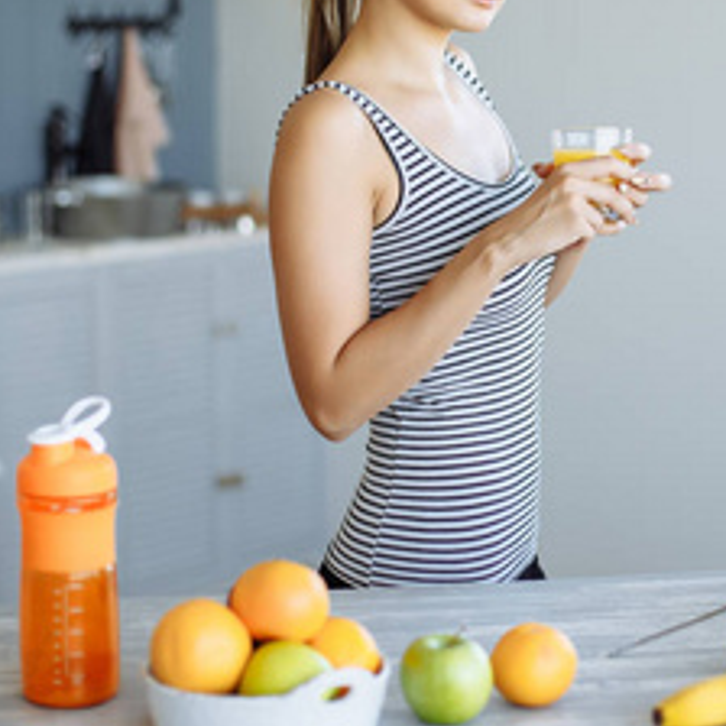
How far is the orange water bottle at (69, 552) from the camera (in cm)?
159.7
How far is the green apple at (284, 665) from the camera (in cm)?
148.3
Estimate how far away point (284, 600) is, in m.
1.521
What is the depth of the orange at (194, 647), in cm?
148.0
